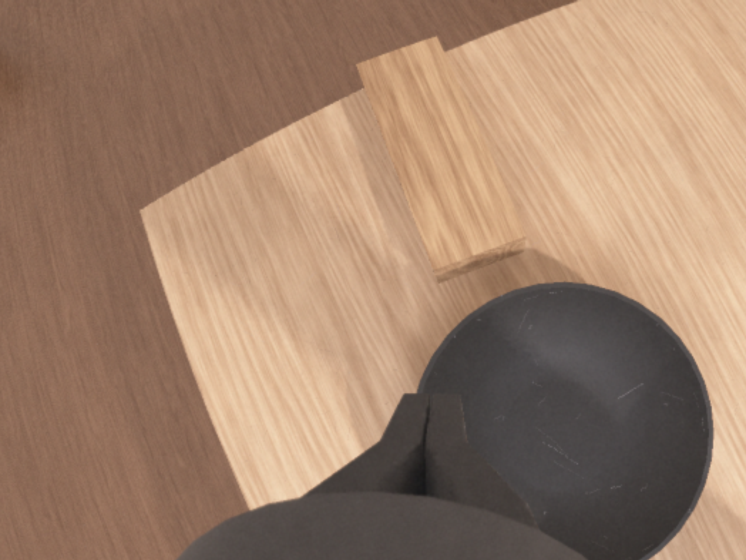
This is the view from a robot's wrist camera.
1. Could you work out the full three-part move from my fingertips to point column 664, row 539?
right: 11 cm / down: 12 cm / forward: 12 cm
2. Could you work out the full three-part move from my fingertips to point column 382, row 84?
left: 5 cm / up: 12 cm / forward: 26 cm
3. Need the left-right offset of the bowl seen at column 584, row 415 wrt the fingertips.
right: 8 cm
4. How far does the hand need to go straight ahead to be even with the bowl seen at column 584, row 415?
19 cm
5. Up-down offset from the TCP line to the block seen at column 442, row 160, per the wrist camera?
up: 7 cm
6. Quick one: depth of the block seen at column 442, row 160?
36 cm
